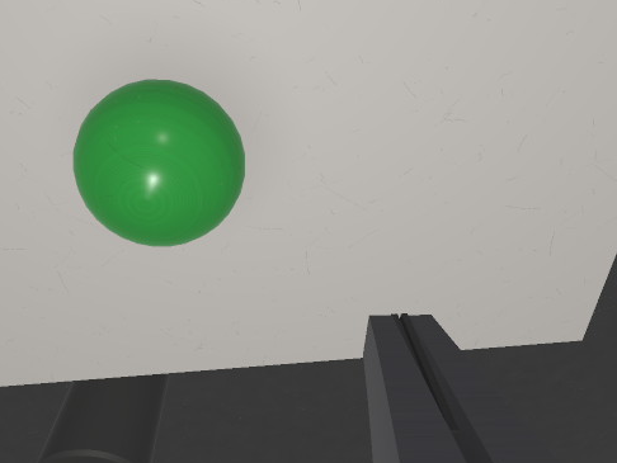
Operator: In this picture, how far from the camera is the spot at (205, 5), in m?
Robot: ~0.186 metres
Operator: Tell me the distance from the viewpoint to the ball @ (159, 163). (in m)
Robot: ~0.151 metres
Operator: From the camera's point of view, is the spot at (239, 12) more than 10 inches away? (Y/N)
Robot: N
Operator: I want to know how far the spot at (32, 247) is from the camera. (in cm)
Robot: ~24.3 centimetres
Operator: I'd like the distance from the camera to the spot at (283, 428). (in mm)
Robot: ~1580 millimetres
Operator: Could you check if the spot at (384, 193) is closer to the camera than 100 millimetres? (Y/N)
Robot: N
